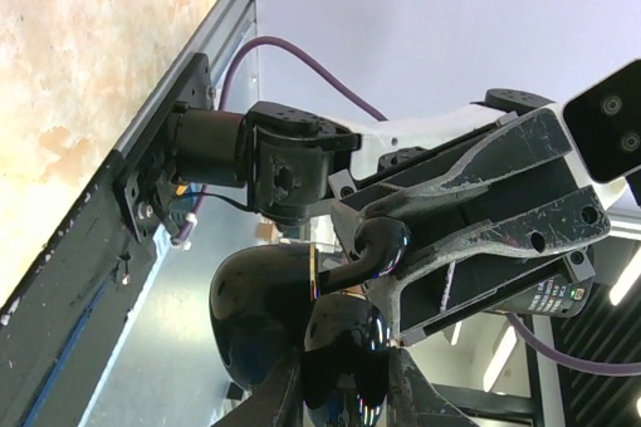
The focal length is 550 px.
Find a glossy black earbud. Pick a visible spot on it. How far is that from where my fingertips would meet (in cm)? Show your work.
Where the fingertips would meet: at (348, 361), depth ~ 14.9 cm
Glossy black earbud: at (345, 358), depth ~ 12.8 cm
Forward = object depth - fingertip depth = 12.8 - 14.9 = -2.1 cm
Right of the fingertips ~ -0.1 cm
Down from the fingertips ~ -0.3 cm
Straight-line distance = sqrt(forward**2 + right**2 + down**2) = sqrt((-2.1)**2 + (-0.1)**2 + (-0.3)**2) = 2.1 cm
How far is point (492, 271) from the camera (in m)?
0.22
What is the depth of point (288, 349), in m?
0.14
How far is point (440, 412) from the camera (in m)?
0.10
